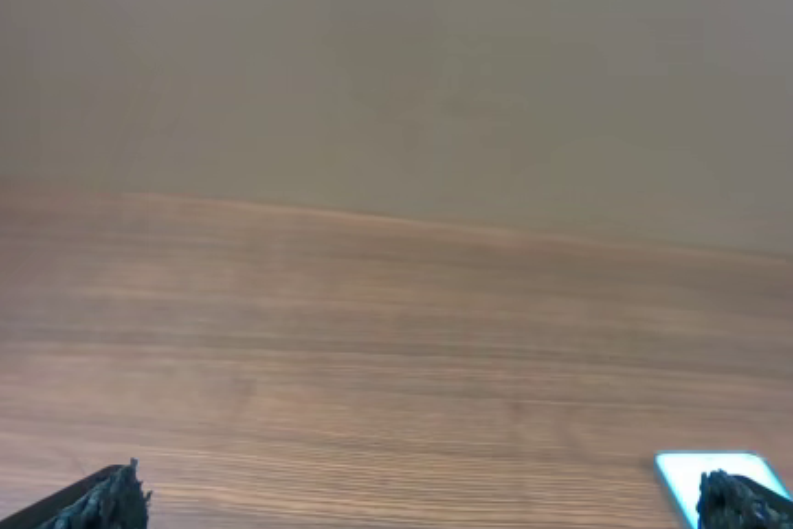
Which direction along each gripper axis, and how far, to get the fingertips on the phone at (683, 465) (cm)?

Right by 14.7 cm, down by 17.4 cm, forward by 19.7 cm.

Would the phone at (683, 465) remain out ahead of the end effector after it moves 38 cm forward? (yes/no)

No.

